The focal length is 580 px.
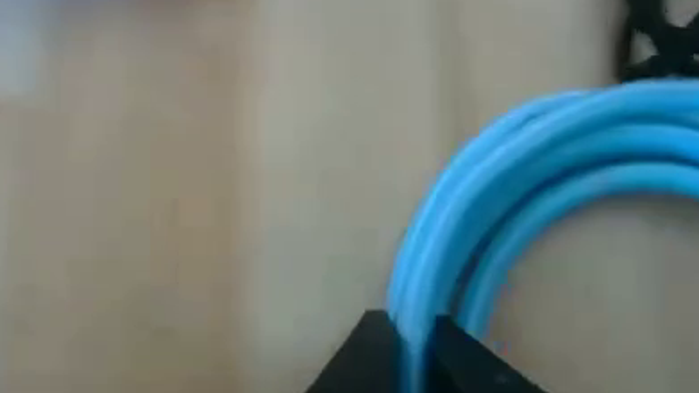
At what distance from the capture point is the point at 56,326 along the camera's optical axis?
0.086 metres

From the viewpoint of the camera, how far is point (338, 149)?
0.347 ft

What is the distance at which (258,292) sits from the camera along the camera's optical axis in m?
0.095

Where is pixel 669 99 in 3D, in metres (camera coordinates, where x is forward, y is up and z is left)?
(0.116, 0.019, -0.064)

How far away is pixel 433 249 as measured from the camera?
10.3cm

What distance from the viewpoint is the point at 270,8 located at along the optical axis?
108mm

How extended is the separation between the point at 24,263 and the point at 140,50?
0.132 feet

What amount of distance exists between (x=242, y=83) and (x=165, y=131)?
1.6 cm

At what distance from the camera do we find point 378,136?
0.352ft

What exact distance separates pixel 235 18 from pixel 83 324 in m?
0.058

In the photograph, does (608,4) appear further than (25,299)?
Yes

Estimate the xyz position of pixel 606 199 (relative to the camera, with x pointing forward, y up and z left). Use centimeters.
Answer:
(12.3, -0.1, -5.5)

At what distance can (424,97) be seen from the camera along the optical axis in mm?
111

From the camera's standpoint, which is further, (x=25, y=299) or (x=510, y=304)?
(x=510, y=304)

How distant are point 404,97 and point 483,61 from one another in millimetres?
19

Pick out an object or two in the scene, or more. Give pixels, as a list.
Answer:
- light-blue cable coil (674, 197)

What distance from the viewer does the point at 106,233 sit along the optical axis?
0.091 metres
